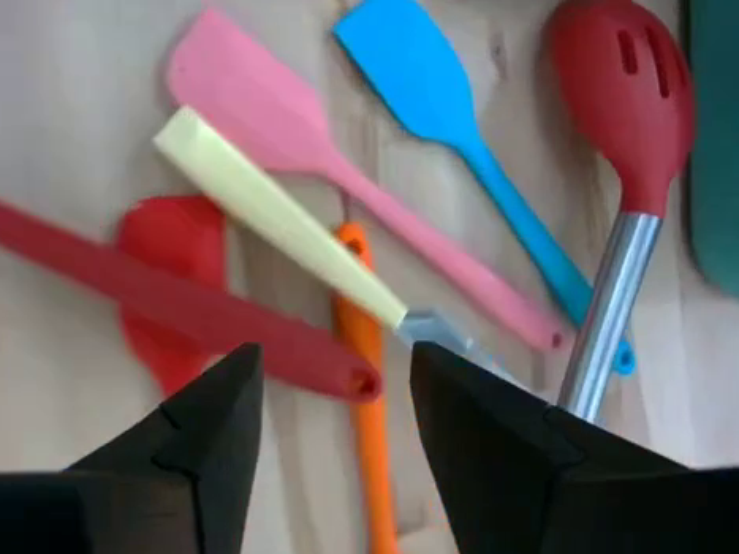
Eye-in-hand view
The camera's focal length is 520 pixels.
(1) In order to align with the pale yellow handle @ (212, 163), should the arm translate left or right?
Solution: left
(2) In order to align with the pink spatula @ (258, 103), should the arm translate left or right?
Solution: left
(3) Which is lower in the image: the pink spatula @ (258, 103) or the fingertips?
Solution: the fingertips
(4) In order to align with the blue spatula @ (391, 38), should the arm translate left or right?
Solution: right
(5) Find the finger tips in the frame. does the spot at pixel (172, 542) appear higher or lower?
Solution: lower
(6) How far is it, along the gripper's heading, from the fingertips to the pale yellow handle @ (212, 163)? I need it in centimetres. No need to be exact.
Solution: 8 centimetres
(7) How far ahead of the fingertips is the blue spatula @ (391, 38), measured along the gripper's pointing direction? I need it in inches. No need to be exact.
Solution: 5 inches
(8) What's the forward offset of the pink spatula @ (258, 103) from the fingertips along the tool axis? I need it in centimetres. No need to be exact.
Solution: 11 centimetres
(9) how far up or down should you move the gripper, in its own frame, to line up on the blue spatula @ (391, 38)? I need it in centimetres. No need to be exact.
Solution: 7 centimetres up
